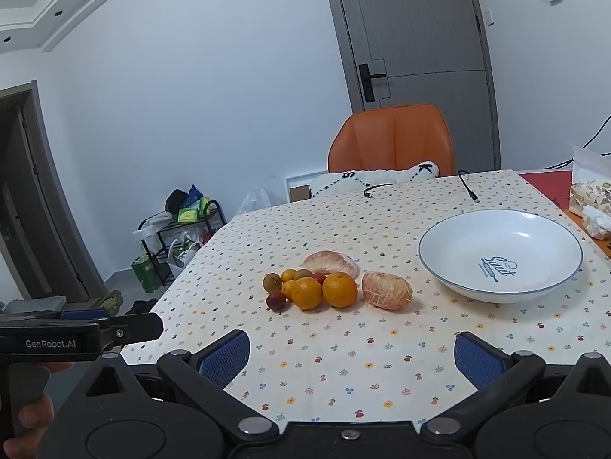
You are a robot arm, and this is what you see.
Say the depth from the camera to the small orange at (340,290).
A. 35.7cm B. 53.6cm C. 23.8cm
A.
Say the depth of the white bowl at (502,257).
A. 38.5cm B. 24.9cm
A.
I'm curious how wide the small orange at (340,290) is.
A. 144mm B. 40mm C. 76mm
B.
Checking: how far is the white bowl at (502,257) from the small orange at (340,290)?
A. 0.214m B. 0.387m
A.
